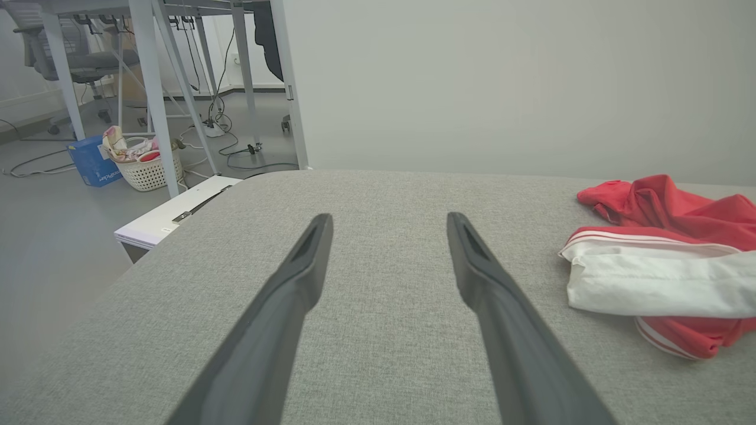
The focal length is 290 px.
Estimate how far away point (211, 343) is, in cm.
22.3
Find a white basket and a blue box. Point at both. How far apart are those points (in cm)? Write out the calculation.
White basket: pixel (143, 173), depth ~ 119.0 cm
Blue box: pixel (98, 170), depth ~ 125.3 cm
Offset in the image plane ~ 27.2 cm
Depth offset = 125.3 - 119.0 = 6.3 cm
Total distance = sqrt(offset in the image plane**2 + depth offset**2) = sqrt(27.2**2 + 6.3**2) = 27.9 cm
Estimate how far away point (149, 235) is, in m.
0.677
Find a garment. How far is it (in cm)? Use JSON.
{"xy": [647, 205], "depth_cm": 29.0}
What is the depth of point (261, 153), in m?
1.592
